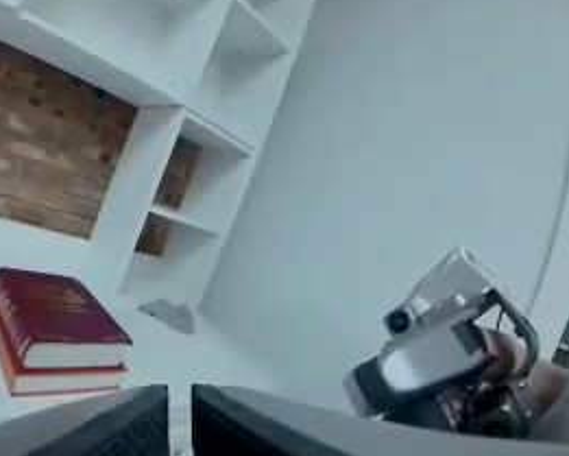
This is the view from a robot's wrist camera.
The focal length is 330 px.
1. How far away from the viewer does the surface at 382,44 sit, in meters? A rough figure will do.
Estimated at 1.28 meters.
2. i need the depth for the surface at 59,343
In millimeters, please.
Around 323 millimeters.
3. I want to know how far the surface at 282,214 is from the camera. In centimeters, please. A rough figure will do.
The camera is 109 centimeters from the surface at 282,214.
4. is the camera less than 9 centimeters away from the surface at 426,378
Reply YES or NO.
NO
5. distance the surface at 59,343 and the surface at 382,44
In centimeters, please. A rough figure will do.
147 centimeters or so.
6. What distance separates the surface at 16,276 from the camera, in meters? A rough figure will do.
Roughly 0.41 meters from the viewpoint.
